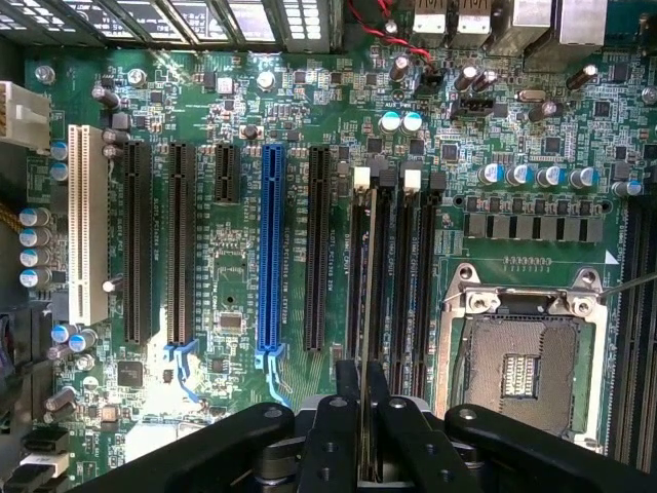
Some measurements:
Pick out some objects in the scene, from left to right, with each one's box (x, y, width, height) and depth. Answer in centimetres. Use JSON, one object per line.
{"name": "white slot connector", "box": [0, 81, 50, 72], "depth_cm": 16.3}
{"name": "silver capacitor", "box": [18, 207, 33, 20], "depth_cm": 17.6}
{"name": "silver capacitor", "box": [20, 227, 32, 21], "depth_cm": 17.7}
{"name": "white slot connector", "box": [21, 453, 49, 25], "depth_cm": 18.7}
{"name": "silver capacitor", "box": [44, 386, 33, 26], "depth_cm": 18.7}
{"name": "white slot connector", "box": [68, 125, 40, 201], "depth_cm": 16.9}
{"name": "silver capacitor", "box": [91, 85, 29, 25], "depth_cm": 17.0}
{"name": "silver capacitor", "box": [102, 128, 27, 17], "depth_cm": 17.0}
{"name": "black expansion slot", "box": [122, 141, 31, 202], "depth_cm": 17.6}
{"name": "black expansion slot", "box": [166, 143, 30, 201], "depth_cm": 17.2}
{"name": "black expansion slot", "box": [215, 144, 26, 60], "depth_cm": 17.2}
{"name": "blue expansion slot", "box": [257, 144, 28, 209], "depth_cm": 17.5}
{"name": "black expansion slot", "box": [304, 146, 27, 205], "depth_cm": 17.3}
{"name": "black expansion slot", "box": [389, 192, 26, 202], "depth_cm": 17.6}
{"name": "silver capacitor", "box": [389, 55, 22, 27], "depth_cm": 16.6}
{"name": "black expansion slot", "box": [412, 189, 28, 210], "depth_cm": 16.9}
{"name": "silver capacitor", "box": [454, 66, 24, 25], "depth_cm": 16.6}
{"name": "silver capacitor", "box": [528, 101, 29, 21], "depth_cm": 16.6}
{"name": "silver capacitor", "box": [569, 167, 25, 22], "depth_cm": 17.1}
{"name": "black expansion slot", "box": [609, 196, 48, 276], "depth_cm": 18.5}

